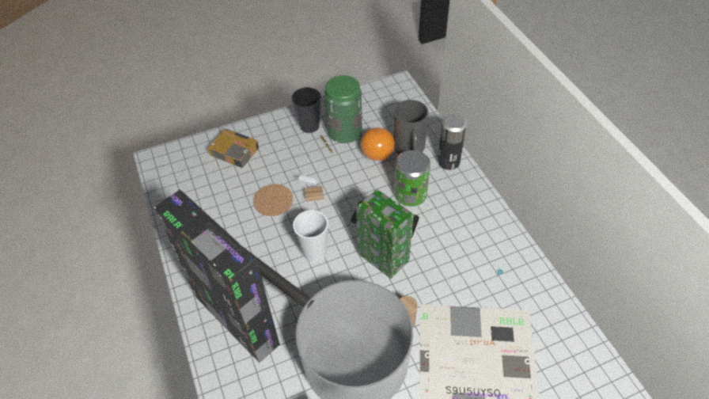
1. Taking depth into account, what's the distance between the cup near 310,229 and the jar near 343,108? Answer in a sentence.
distance from the cup near 310,229 to the jar near 343,108 is roughly 29.9 centimetres
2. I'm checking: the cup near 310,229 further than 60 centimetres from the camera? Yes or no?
yes
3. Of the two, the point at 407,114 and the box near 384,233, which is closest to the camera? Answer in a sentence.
Of the point at 407,114 and the box near 384,233, the shallower in depth is the box near 384,233.
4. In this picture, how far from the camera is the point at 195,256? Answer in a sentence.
Seen from the camera, the point at 195,256 lies at a depth of 97.2 centimetres.
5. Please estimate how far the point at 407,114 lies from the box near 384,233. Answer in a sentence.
distance from the point at 407,114 to the box near 384,233 is roughly 40.8 centimetres
